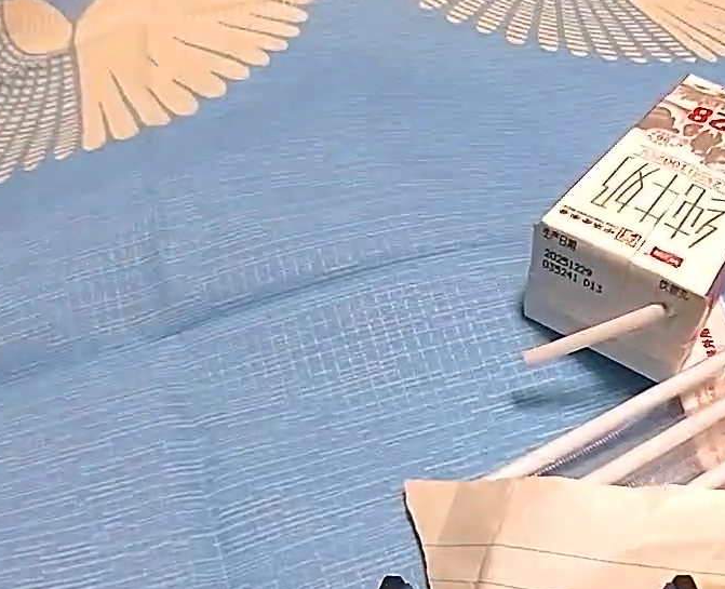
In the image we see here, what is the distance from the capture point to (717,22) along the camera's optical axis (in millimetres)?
329

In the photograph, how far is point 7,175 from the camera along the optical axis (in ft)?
0.817

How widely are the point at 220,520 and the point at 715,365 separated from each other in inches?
5.54

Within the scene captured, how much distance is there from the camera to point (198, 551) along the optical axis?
0.497 feet

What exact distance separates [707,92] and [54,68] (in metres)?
0.292

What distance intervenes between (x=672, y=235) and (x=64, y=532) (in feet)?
0.572

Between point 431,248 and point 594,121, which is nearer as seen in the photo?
point 431,248

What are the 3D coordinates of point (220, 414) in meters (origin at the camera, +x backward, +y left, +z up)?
(-0.176, 0.039, -0.030)

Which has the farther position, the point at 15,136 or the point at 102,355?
the point at 15,136

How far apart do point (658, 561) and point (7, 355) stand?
0.611 ft

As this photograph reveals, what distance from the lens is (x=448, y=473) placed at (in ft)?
0.531

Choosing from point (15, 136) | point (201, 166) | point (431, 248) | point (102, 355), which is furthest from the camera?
point (15, 136)

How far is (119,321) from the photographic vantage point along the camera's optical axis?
193 millimetres

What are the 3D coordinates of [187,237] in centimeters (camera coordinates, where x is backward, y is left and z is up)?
(-21.3, 5.7, 2.0)

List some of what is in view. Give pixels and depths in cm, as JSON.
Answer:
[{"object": "blue worktop", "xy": [162, 391], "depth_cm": 18.0}, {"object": "milk carton", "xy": [665, 224], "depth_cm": 16.0}]

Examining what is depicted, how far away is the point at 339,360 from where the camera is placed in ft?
0.605

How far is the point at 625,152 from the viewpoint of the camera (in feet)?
0.598

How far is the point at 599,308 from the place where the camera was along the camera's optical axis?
168mm
